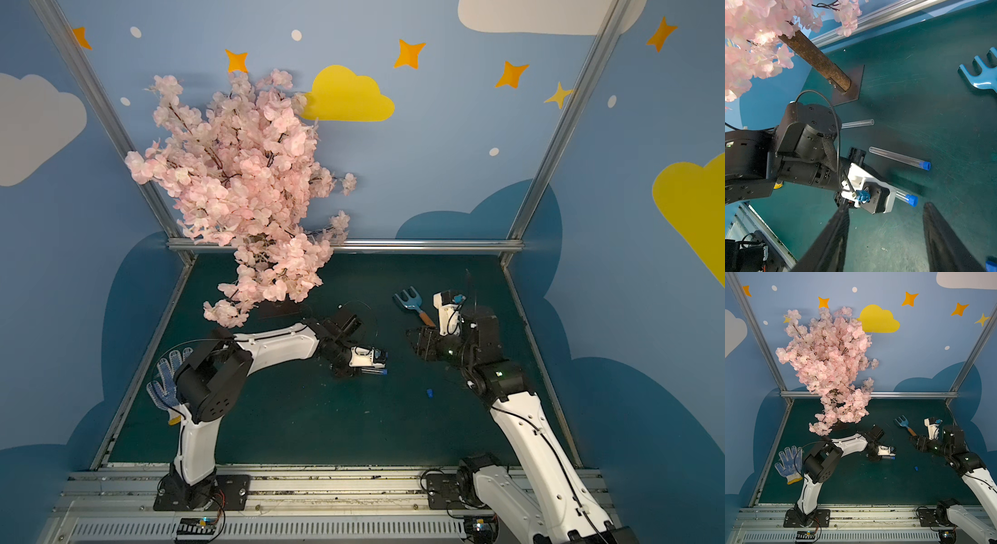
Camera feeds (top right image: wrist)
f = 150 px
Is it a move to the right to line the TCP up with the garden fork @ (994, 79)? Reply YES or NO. YES
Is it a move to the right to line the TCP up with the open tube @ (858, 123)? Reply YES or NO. NO
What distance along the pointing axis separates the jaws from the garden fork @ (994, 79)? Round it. Around 24cm to go.
